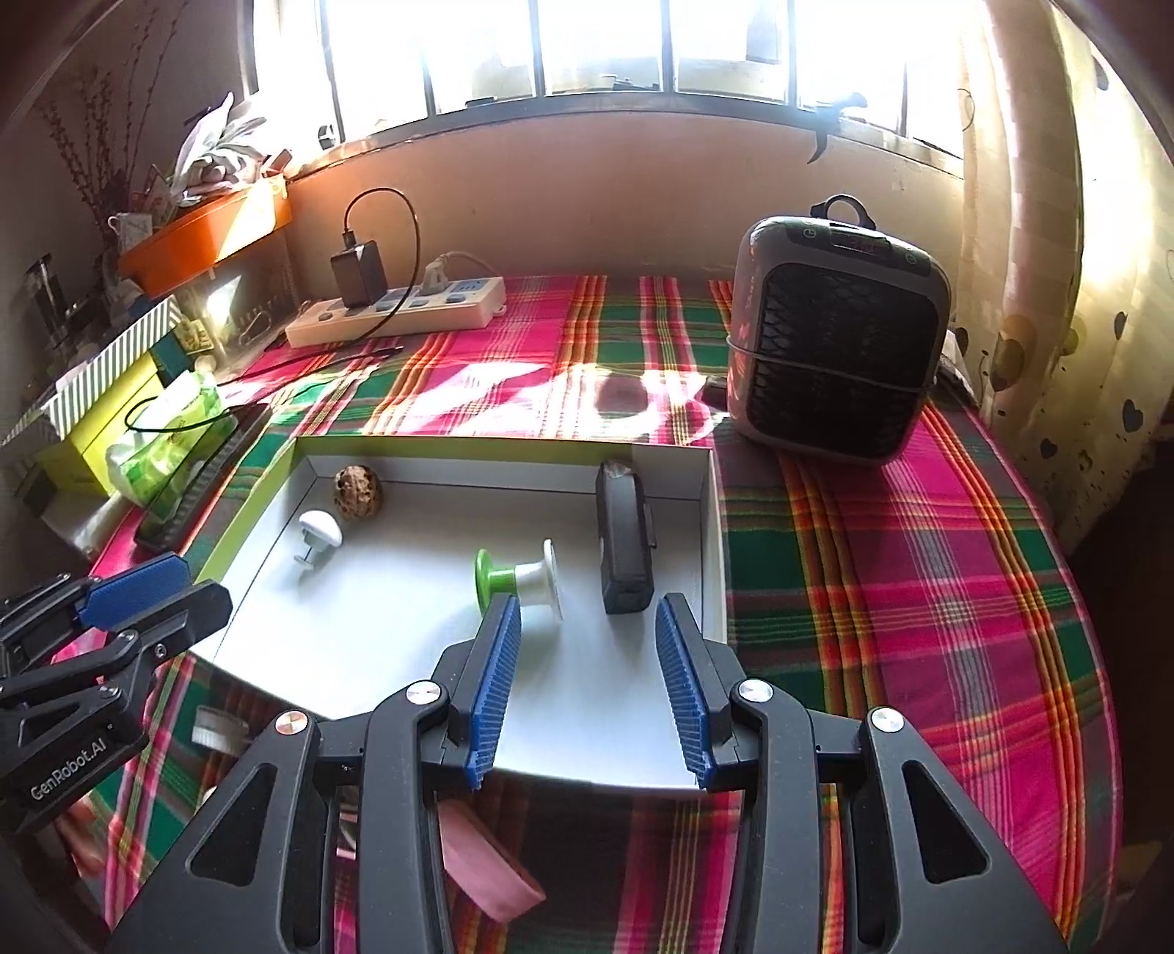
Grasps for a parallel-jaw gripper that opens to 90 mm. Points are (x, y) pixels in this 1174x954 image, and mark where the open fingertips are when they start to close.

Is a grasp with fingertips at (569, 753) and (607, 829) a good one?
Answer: Yes

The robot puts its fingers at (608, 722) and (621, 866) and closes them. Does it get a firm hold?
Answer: Yes

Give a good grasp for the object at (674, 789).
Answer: [[588, 826], [599, 757]]

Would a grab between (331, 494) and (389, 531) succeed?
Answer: Yes

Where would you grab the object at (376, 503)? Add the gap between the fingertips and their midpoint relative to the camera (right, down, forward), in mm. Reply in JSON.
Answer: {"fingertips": [[318, 506], [415, 503]], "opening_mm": 65, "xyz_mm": [-121, 6, 229]}

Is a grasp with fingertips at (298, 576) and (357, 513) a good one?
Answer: No

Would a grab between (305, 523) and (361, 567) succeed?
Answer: Yes

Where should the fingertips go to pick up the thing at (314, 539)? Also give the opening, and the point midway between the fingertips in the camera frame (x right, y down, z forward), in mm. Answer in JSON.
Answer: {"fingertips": [[289, 557], [372, 540]], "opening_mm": 53, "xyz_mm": [-133, 29, 209]}

